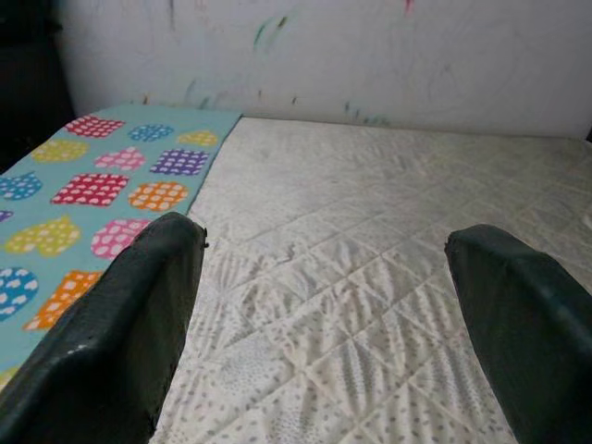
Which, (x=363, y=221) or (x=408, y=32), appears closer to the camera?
(x=363, y=221)

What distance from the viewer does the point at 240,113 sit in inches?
51.14

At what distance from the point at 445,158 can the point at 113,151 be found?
3.063 ft

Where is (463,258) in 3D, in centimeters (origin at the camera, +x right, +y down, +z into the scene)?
(4.2, 1.0, 9.5)

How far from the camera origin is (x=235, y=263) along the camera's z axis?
0.678 m

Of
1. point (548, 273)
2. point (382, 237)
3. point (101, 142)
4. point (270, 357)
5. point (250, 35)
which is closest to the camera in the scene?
point (548, 273)

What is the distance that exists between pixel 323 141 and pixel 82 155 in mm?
663

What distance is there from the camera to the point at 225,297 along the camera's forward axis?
60.9 cm

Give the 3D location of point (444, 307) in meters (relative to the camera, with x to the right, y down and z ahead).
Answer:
(0.243, 0.146, 0.614)

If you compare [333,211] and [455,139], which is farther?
[455,139]

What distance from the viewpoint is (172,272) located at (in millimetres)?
76

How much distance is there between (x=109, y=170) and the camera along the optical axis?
923mm

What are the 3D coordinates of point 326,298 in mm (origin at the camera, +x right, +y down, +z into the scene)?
(50, 131, 617)

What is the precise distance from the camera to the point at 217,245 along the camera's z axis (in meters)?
0.718

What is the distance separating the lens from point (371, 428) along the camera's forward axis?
44.7 centimetres

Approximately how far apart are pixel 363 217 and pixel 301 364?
39.4 cm

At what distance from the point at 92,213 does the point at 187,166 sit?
10.27 inches

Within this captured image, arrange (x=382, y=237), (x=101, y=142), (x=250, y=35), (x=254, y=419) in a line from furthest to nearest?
(x=250, y=35)
(x=101, y=142)
(x=382, y=237)
(x=254, y=419)

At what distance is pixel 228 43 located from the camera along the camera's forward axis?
120.6 cm

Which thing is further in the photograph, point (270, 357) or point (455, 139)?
point (455, 139)

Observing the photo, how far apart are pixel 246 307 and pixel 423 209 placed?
48.5cm

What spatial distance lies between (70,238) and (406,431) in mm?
654

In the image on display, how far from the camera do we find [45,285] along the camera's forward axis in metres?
0.614
